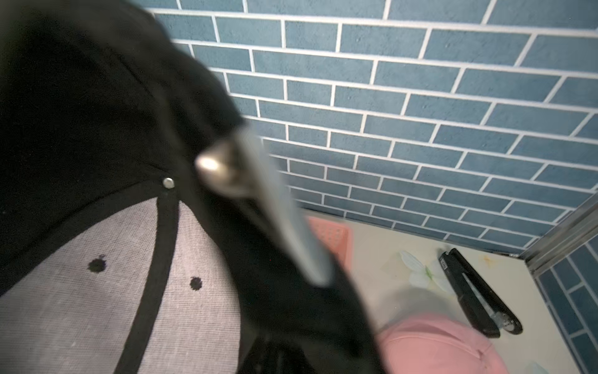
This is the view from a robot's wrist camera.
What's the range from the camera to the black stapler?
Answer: Approximately 39.7 centimeters.
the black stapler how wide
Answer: Best guess: 6.4 centimeters.
